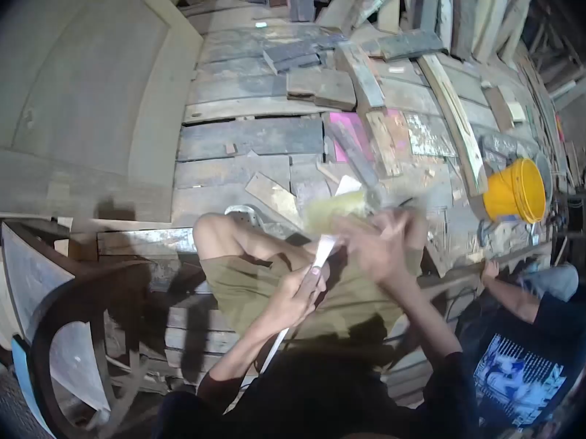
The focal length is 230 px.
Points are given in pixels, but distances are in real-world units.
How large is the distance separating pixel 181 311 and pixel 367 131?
2.680ft

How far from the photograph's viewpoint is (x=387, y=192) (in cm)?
72.0

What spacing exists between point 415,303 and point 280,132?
63.4cm

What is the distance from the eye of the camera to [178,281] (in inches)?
26.36

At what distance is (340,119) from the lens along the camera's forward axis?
72.0cm

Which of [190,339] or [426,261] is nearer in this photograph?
[190,339]

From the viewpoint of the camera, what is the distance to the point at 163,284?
66.2cm

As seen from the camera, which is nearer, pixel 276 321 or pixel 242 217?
pixel 276 321

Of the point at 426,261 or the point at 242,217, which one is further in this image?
the point at 426,261

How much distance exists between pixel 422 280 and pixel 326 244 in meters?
0.55

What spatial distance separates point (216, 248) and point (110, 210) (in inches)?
12.54

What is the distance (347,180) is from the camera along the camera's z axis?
34.7 cm

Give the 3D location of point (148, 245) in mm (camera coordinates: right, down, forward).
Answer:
(-496, 92, 660)

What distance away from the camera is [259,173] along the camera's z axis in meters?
0.69

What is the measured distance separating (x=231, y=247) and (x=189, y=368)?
46.7 cm

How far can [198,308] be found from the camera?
56.3 centimetres

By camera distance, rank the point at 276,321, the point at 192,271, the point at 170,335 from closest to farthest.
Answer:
the point at 276,321 < the point at 170,335 < the point at 192,271

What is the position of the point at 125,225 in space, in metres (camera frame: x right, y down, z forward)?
(-0.590, 0.023, 0.634)

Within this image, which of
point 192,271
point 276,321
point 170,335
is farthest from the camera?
point 192,271

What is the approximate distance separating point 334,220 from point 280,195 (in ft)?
1.26

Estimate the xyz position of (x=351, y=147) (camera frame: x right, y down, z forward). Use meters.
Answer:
(0.196, -0.239, 0.709)

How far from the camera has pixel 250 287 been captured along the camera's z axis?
18.10 inches

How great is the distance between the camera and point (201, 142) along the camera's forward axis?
0.69 meters
